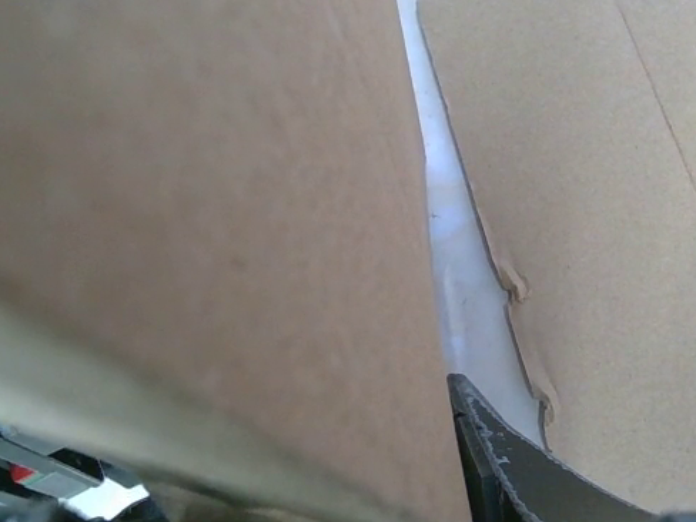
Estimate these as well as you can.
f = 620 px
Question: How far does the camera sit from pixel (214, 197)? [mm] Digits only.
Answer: 66

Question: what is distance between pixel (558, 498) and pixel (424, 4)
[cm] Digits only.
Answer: 18.2

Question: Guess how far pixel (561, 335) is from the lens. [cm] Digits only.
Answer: 16.6

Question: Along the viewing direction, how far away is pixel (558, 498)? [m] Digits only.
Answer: 0.071

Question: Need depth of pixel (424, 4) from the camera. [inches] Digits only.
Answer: 8.3

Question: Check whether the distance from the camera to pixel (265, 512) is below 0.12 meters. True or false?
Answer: True.

